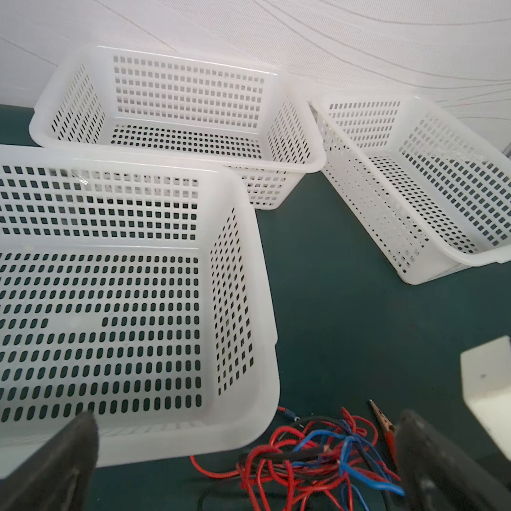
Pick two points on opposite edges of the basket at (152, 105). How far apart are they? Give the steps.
True size: about 36.4 cm
Edge pixels: (51, 78), (324, 156)
Size in the image = sqrt((324 - 51)^2 + (156 - 78)^2) = 284 px
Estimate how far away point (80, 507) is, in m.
0.085
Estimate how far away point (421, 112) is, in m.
0.571
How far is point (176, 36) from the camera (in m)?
0.478
